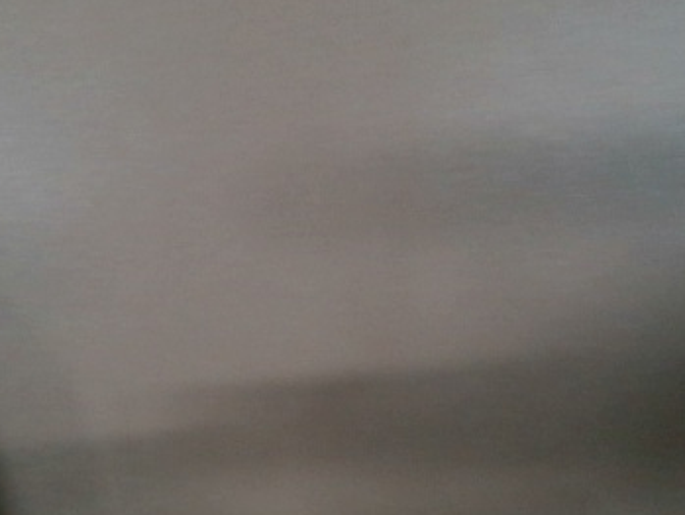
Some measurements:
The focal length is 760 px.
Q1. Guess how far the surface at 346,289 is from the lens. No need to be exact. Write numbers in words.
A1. Twenty-five centimetres.

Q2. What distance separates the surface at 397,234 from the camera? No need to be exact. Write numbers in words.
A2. Twenty-five centimetres.

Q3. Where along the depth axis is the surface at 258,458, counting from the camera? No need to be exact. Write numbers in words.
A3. Twenty-five centimetres.

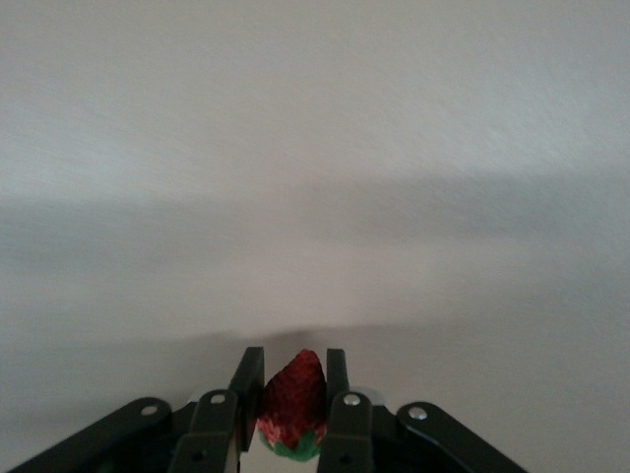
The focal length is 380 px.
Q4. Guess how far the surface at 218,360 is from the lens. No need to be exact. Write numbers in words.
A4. Eighteen centimetres.

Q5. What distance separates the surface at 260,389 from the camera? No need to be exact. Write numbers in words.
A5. Fifteen centimetres.

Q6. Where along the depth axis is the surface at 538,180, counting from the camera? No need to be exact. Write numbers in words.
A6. Eighteen centimetres.

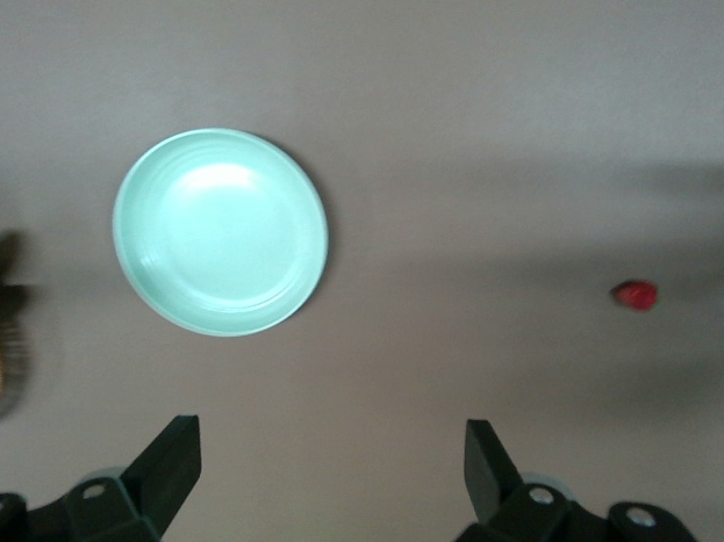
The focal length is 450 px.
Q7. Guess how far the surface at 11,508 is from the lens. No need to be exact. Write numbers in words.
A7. Ten centimetres.

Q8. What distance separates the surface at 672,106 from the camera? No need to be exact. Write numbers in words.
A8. Forty-two centimetres.

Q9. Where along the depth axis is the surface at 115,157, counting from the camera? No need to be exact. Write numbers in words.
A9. Forty-three centimetres.

